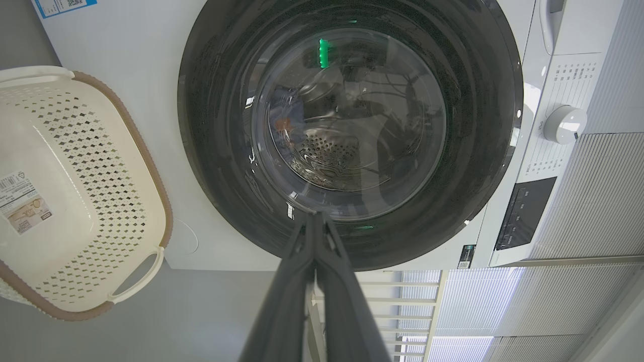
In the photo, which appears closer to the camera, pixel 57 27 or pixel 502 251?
pixel 57 27

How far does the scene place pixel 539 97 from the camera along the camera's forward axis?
303 mm

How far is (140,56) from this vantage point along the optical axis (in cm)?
33.7

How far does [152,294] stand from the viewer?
54.0cm

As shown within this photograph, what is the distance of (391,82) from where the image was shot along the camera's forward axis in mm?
338

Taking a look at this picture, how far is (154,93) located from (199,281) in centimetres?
56.3

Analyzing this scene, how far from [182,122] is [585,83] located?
0.531m

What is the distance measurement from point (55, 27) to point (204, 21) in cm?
25.5

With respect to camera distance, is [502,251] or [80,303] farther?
[502,251]

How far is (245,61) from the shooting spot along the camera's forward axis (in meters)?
0.307

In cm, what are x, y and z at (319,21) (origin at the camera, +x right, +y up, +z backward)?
(0.1, 18.8, -29.6)

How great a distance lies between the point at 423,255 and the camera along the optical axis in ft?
1.484

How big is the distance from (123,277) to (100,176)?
17.3 cm

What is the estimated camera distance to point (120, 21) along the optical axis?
0.317 meters

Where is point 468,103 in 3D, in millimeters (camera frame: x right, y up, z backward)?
(181, 88, -293)

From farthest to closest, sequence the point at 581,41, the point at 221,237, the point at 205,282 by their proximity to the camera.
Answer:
the point at 205,282 > the point at 221,237 > the point at 581,41

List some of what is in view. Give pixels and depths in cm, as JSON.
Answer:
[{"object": "control knob", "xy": [564, 124], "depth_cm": 31.1}]

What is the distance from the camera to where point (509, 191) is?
0.372 metres
